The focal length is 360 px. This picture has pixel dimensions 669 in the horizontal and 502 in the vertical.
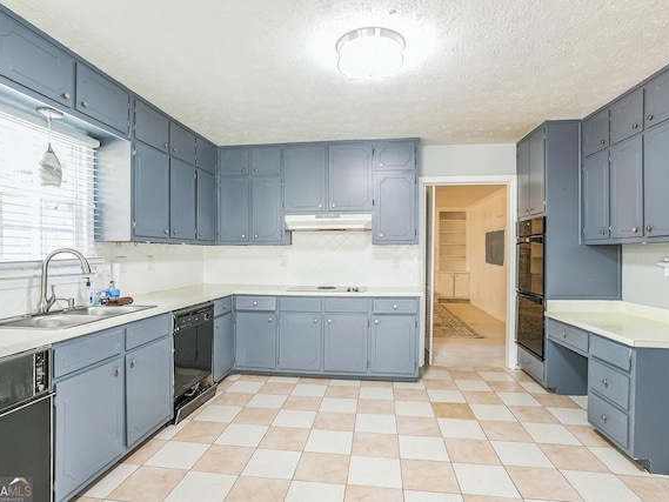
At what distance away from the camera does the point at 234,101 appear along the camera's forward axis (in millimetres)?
2846

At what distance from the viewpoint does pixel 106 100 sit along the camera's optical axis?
2415 mm

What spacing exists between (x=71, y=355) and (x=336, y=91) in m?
2.28

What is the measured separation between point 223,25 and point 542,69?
1951 mm

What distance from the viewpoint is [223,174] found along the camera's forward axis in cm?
406

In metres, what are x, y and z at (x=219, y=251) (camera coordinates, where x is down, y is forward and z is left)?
(0.00, 4.40, 1.39)

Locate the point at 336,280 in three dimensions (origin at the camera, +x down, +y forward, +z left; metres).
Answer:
(0.34, 4.16, -0.03)

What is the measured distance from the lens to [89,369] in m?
1.91

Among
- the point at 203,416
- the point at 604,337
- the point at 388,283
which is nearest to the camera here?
the point at 604,337

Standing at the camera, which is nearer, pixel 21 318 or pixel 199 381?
pixel 21 318

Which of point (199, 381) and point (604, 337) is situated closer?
point (604, 337)

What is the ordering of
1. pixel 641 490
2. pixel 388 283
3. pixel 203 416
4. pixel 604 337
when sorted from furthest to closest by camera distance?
pixel 388 283, pixel 203 416, pixel 604 337, pixel 641 490

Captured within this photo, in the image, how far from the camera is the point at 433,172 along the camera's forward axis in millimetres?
3996

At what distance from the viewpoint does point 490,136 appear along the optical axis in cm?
370

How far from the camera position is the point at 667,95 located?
7.50 ft

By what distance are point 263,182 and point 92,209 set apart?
170cm

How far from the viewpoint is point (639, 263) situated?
2942mm

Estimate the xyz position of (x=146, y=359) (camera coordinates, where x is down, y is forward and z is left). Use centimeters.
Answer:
(71, 238, 123)

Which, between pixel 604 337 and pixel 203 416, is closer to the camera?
pixel 604 337

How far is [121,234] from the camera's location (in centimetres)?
269

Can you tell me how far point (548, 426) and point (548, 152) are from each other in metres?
2.27

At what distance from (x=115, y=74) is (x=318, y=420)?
9.19 feet

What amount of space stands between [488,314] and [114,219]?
6619 mm
